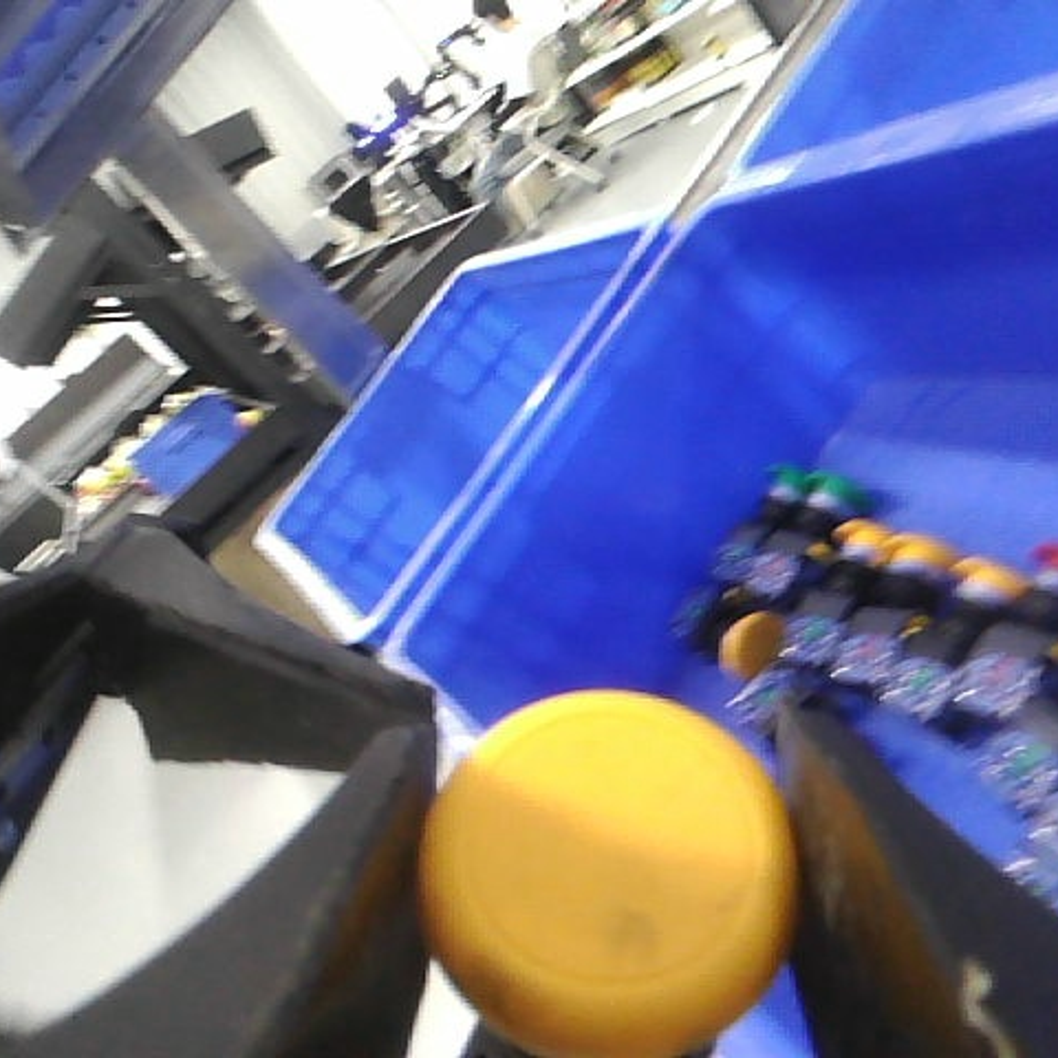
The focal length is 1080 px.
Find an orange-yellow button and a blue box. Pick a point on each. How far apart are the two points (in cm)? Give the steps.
Orange-yellow button: pixel (609, 876), depth ≈ 10.2 cm
Blue box: pixel (355, 534), depth ≈ 98.1 cm
Offset in the image plane ≈ 21.0 cm
Depth offset = 98.1 - 10.2 = 87.9 cm
Total distance = √(offset in the image plane² + depth offset²) = √(21.0² + 87.9²) = 90.4 cm
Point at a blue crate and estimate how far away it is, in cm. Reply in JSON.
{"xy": [1021, 296], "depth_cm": 51.0}
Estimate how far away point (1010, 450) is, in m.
0.554
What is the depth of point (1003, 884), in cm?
8.0
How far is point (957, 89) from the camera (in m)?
0.681
